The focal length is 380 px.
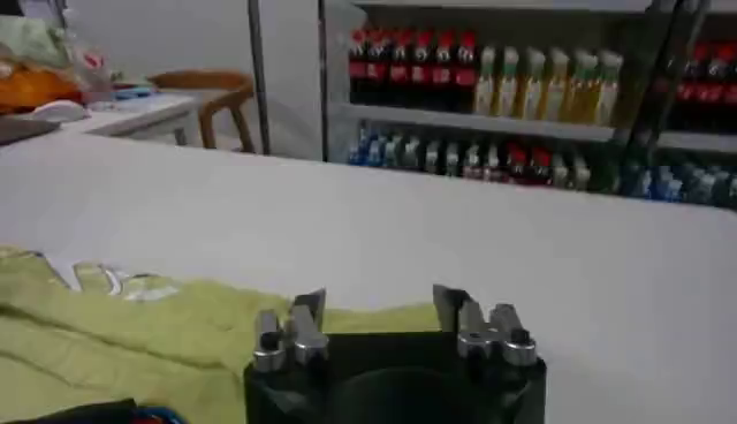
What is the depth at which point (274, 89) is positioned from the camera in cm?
203.2

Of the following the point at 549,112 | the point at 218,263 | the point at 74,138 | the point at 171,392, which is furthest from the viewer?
the point at 549,112

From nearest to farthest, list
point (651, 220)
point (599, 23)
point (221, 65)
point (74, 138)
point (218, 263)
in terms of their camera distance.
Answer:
point (218, 263)
point (651, 220)
point (74, 138)
point (599, 23)
point (221, 65)

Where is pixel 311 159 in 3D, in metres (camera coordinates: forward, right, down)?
(2.160, -0.348, -0.338)

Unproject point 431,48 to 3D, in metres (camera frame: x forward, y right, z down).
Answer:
(1.226, 0.188, -0.549)

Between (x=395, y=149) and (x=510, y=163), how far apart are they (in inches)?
15.97

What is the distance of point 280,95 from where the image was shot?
6.682 feet

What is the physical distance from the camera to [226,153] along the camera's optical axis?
695 millimetres

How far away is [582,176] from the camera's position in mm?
1257

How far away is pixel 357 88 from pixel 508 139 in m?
0.60

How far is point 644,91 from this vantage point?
101.7 centimetres

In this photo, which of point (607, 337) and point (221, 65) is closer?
point (607, 337)

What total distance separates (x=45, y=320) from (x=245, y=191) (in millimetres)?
285

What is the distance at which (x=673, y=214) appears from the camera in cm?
52.4

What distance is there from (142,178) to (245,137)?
3.671 feet

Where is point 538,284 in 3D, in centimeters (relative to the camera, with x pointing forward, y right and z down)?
(38.3, 16.7, 6.5)

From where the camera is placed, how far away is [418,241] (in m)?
0.45

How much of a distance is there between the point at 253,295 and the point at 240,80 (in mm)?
1643

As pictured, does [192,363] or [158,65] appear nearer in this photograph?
[192,363]

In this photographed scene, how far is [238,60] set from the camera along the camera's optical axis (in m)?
2.01

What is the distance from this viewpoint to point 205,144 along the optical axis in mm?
1432

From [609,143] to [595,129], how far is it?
7.9cm
